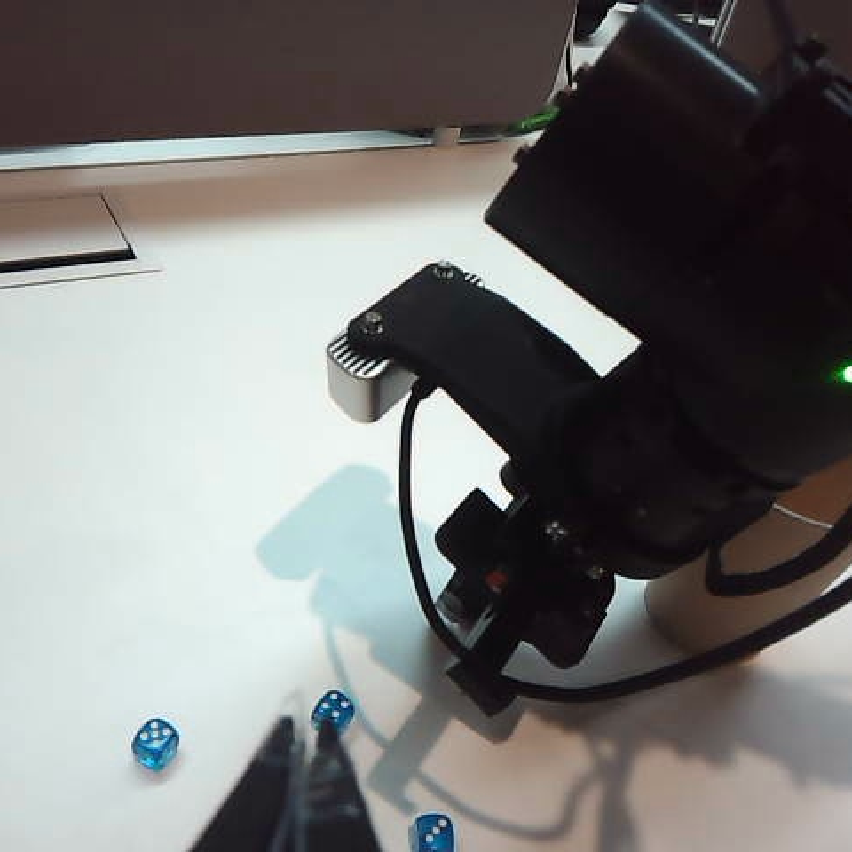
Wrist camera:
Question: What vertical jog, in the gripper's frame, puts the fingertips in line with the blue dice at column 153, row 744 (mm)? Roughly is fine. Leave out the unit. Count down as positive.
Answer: 141

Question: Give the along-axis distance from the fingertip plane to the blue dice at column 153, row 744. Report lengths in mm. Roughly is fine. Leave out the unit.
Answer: 117

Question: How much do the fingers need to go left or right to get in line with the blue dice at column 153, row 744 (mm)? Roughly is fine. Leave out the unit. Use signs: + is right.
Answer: -67

